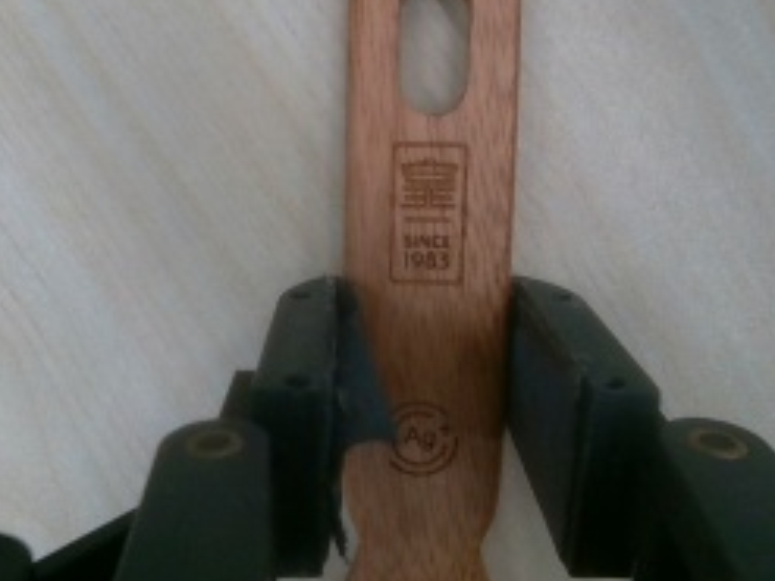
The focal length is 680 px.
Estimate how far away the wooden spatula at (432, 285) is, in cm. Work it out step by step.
True size ~ 2.2 cm
Opposite edges: (351, 285), (508, 286)
Apparent size = sqrt((508 - 351)**2 + (286 - 285)**2) = 157 px
Depth = focal length * true size / apparent size = 680 * 2.2 / 157 = 9.5 cm
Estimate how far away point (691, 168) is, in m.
0.11
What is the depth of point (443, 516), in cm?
9.7
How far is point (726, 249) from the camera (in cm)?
11.5
